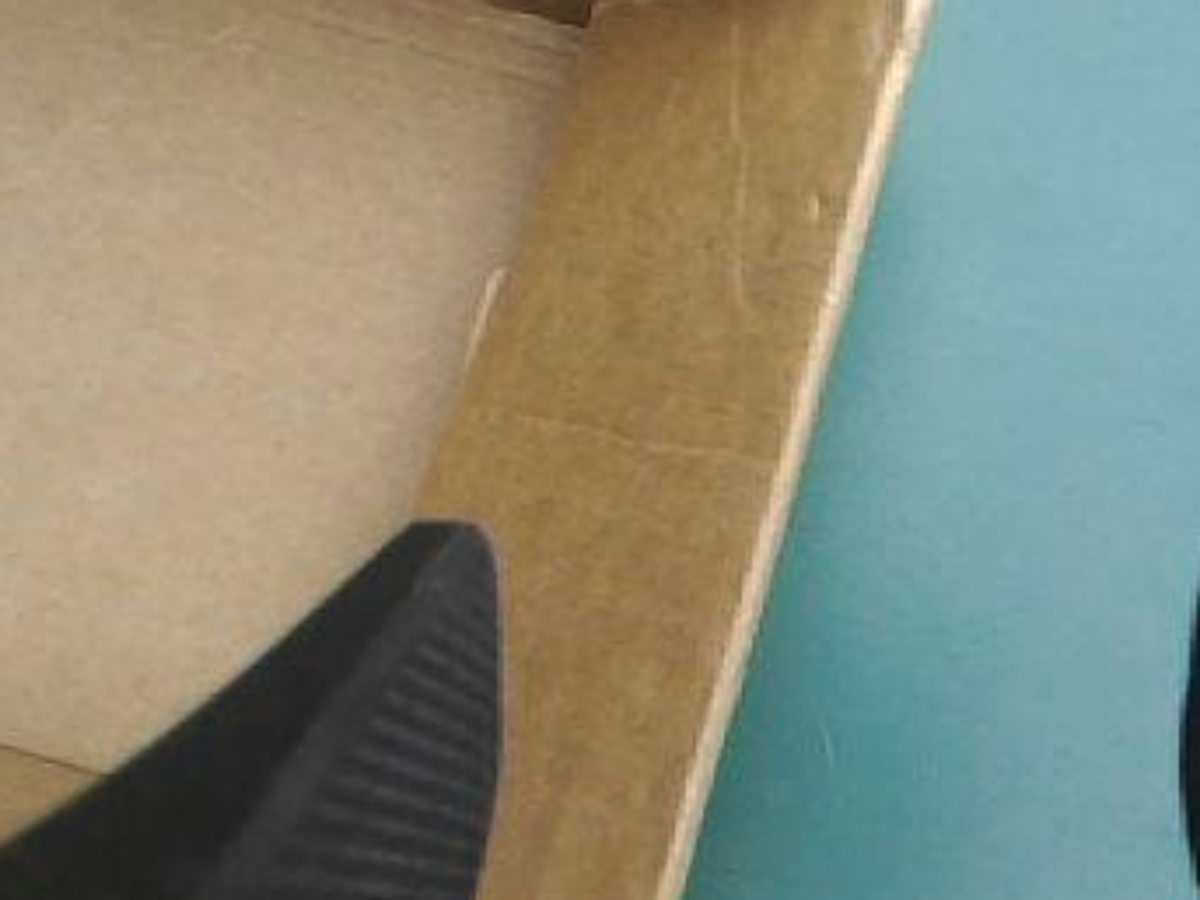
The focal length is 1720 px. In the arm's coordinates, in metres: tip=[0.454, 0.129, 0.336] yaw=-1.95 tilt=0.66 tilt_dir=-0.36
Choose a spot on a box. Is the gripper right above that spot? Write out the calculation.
Box: at (250, 169)
Spot straight below the gripper: (840, 697)
Offset right in the image ~ -0.130 m
Offset up in the image ~ 0.108 m
Image right, in the arm's axes = (cos(yaw), sin(yaw)) = (cos(-1.95), sin(-1.95)) = (-0.370, -0.929)
Image up, in the arm's axes = (-sin(yaw), cos(yaw)) = (0.929, -0.370)
Move = offset right * image right + offset up * image up = -0.130 * (-0.370, -0.929) + 0.108 * (0.929, -0.370) = (0.148, 0.081) m
Target = tip + move = (0.454, 0.129) + (0.148, 0.081) = (0.602, 0.210) m
Distance to move = sqrt(0.148**2 + 0.081**2) = 0.169 m
Lined up (within 0.02 m)? 0.169 >= 0.02, so no
